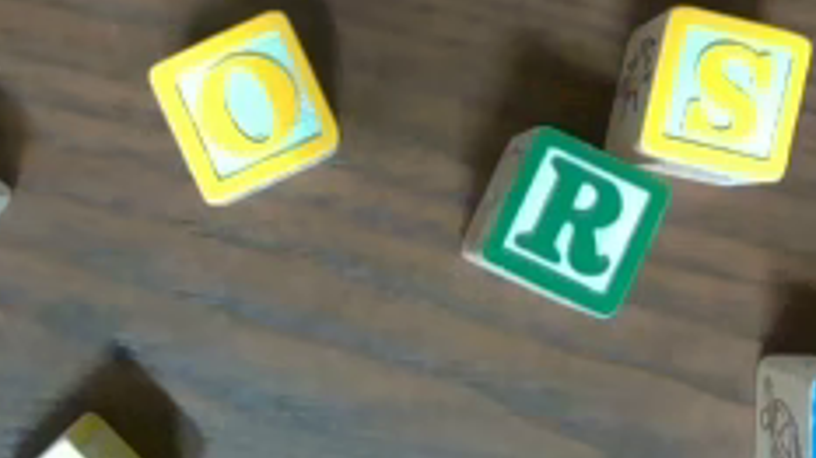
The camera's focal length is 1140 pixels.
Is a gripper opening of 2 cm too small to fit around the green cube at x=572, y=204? yep
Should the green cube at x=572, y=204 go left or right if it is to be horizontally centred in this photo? left
